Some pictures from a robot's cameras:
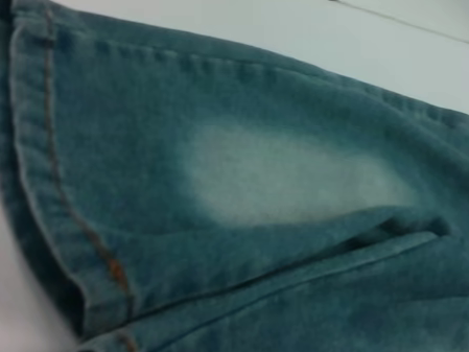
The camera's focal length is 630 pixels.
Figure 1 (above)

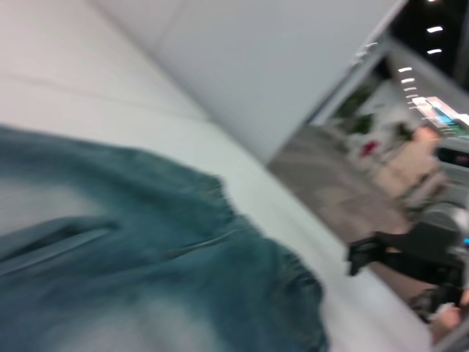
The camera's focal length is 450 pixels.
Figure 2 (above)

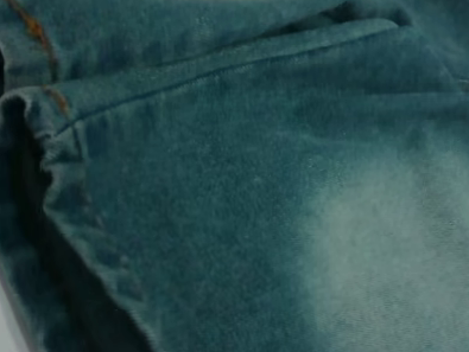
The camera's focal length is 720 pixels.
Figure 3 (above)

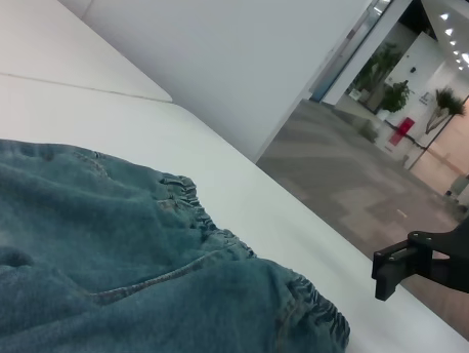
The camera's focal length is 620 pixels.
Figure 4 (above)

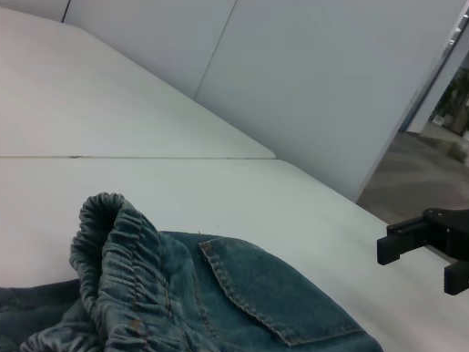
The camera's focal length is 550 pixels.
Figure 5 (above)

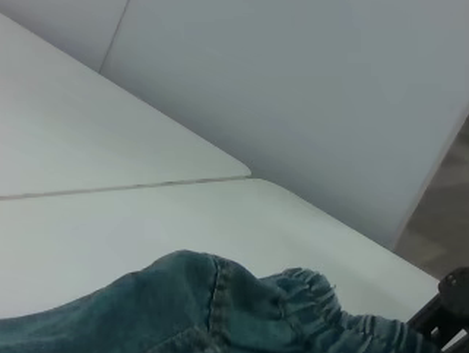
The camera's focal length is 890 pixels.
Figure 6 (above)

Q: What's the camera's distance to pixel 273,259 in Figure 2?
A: I'd say 48.4 cm.
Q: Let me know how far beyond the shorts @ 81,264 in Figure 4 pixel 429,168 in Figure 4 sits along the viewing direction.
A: Approximately 531.7 cm.
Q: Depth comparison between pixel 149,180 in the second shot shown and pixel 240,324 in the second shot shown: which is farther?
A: Probably pixel 149,180 in the second shot shown.
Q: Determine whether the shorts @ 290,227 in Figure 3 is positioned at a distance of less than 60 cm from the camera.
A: Yes.
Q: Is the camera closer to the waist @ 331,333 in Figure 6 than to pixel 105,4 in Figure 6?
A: Yes.
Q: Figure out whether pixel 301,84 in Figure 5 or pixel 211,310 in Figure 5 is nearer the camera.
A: Pixel 211,310 in Figure 5 is closer to the camera.
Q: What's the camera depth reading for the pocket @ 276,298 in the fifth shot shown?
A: Its depth is about 42.8 cm.
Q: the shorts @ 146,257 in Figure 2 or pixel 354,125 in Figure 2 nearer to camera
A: Closer: the shorts @ 146,257 in Figure 2
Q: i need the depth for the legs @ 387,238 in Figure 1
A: The camera is 30.3 cm from the legs @ 387,238 in Figure 1.
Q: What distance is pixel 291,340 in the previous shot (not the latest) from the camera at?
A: It's about 39.4 cm away.
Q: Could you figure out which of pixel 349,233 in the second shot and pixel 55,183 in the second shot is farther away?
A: Pixel 349,233 in the second shot, by depth.
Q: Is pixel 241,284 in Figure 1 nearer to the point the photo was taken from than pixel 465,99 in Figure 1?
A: Yes.
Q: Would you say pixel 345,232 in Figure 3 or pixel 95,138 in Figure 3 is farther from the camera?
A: That's pixel 345,232 in Figure 3.
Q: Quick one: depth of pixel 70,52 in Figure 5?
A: Around 102.3 cm.
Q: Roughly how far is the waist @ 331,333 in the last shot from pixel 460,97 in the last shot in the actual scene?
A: About 42.3 cm apart.
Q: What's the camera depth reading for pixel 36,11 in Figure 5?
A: It's roughly 119.8 cm from the lens.
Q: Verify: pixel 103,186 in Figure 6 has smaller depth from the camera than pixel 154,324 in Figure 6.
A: No.
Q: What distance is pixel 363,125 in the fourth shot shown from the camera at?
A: 591.0 cm.
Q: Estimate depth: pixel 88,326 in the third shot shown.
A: Pixel 88,326 in the third shot shown sits about 19.1 cm away.
